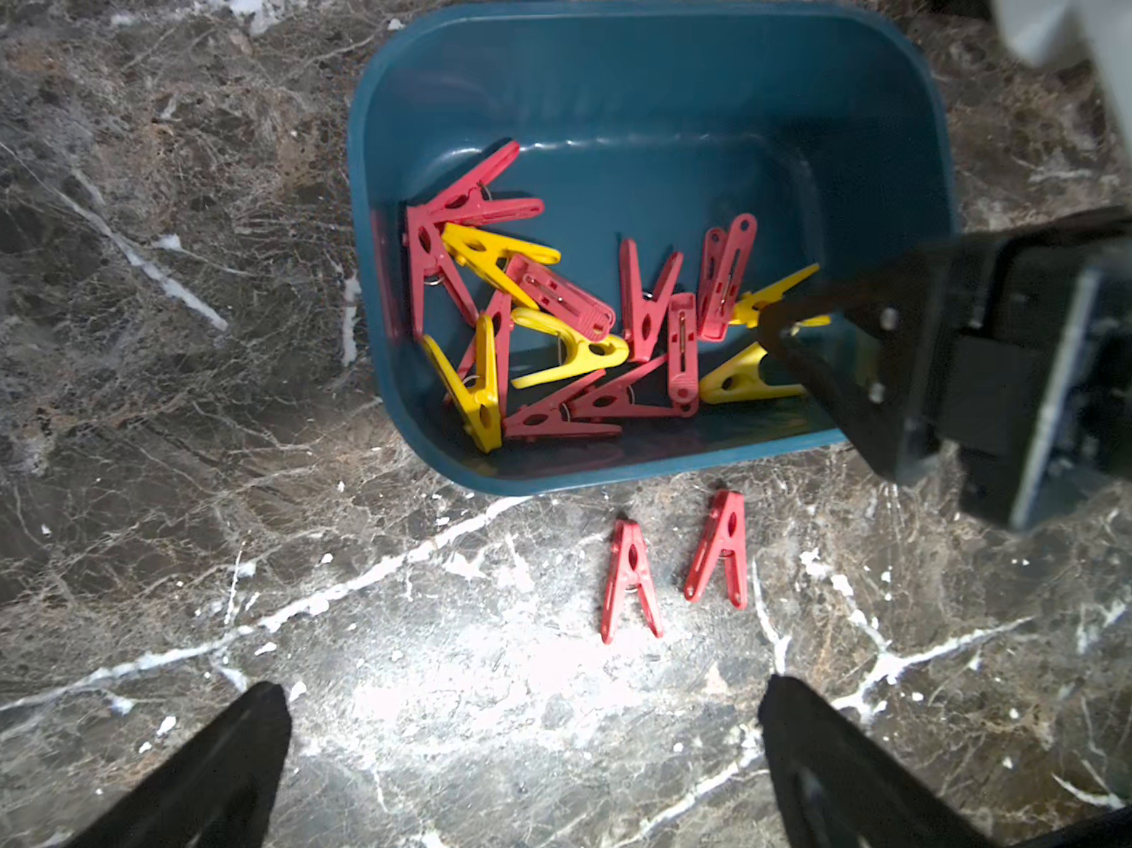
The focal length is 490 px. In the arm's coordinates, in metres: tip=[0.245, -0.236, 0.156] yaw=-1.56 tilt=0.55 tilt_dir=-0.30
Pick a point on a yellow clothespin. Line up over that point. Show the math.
Yellow clothespin: at (585, 358)
Where the gripper would land: (464, 550)
Offset right in the image ≈ 0.055 m
Offset up in the image ≈ 0.084 m
Image right, in the arm's axes = (cos(yaw), sin(yaw)) = (cos(-1.56), sin(-1.56)) = (0.011, -1.000)
Image up, in the arm's axes = (-sin(yaw), cos(yaw)) = (1.000, 0.011)
Move = offset right × image right + offset up × image up = 0.055 × (0.011, -1.000) + 0.084 × (1.000, 0.011) = (0.085, -0.054) m
Goal = tip + move = (0.245, -0.236) + (0.085, -0.054) = (0.330, -0.290) m
Length of the move = √(0.085² + (-0.054)²) = 0.101 m
Already lined up (within 0.02 m)? 0.101 ≥ 0.02, so no
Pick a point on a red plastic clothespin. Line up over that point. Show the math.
Red plastic clothespin: at (726, 249)
Where the gripper would land: (464, 550)
Offset right in the image ≈ 0.121 m
Offset up in the image ≈ 0.133 m
Image right, in the arm's axes = (cos(yaw), sin(yaw)) = (cos(-1.56), sin(-1.56)) = (0.011, -1.000)
Image up, in the arm's axes = (-sin(yaw), cos(yaw)) = (1.000, 0.011)
Move = offset right × image right + offset up × image up = 0.121 × (0.011, -1.000) + 0.133 × (1.000, 0.011) = (0.134, -0.120) m
Goal = tip + move = (0.245, -0.236) + (0.134, -0.120) = (0.379, -0.356) m
Length of the move = √(0.134² + (-0.120)²) = 0.180 m
Already lined up (within 0.02 m)? 0.180 ≥ 0.02, so no
